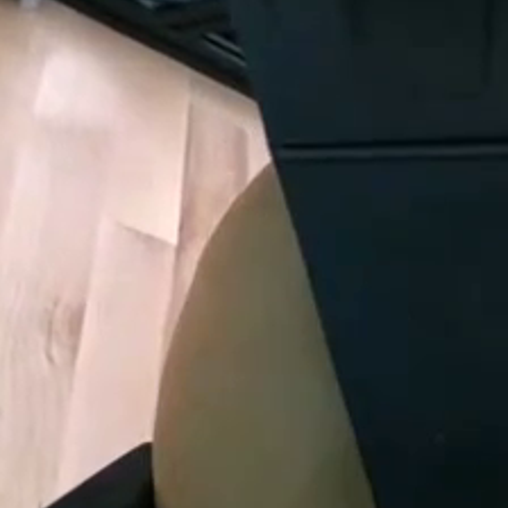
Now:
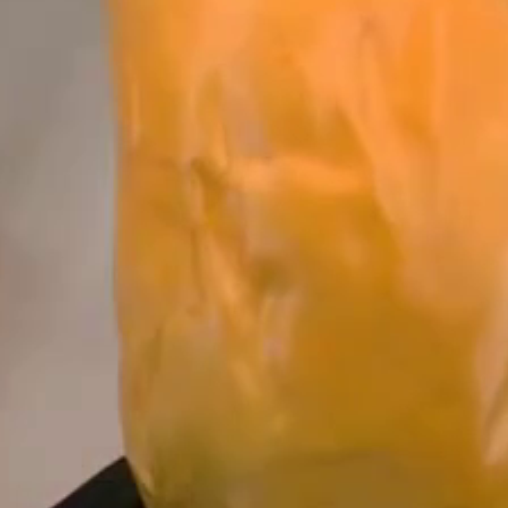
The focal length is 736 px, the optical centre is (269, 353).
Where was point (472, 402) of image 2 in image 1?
moved
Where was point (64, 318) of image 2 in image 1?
out of view
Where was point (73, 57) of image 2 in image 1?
out of view
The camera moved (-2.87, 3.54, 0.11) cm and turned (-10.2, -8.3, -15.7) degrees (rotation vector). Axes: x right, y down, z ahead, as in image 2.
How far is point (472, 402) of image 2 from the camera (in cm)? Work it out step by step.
Same point in image 1: it moved, so can't triangulate
Depth by eye ≈ 7.5 cm
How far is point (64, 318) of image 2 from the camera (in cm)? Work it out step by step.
Same point in image 1: out of view, so can't triangulate
Depth by eye ≈ 27.3 cm
